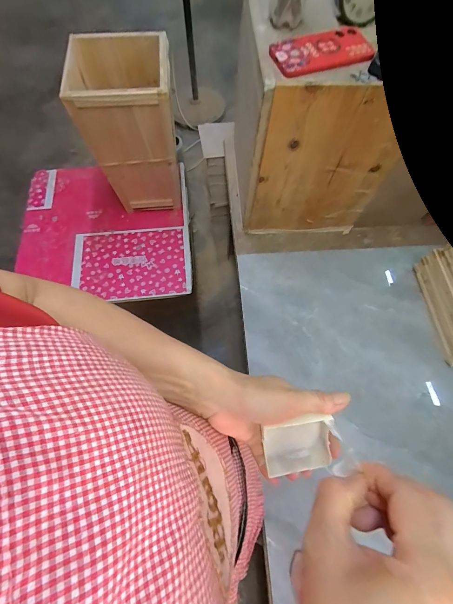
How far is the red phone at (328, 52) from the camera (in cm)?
46.8
